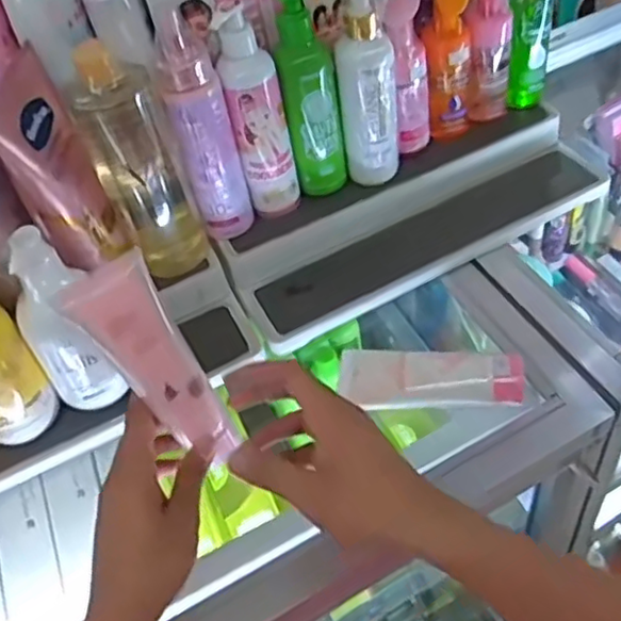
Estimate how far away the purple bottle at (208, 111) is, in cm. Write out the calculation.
Endpoints: (166, 12), (237, 237)
Physical size ≈ 18.9 cm
Size in pixels = √((237 − 166)² + (237 − 12)²) = 236 px
Focal length ≈ 680 px
Distance = focal length × physical size / size in pixels = 680 × 18.9 / 236 = 54.5 cm
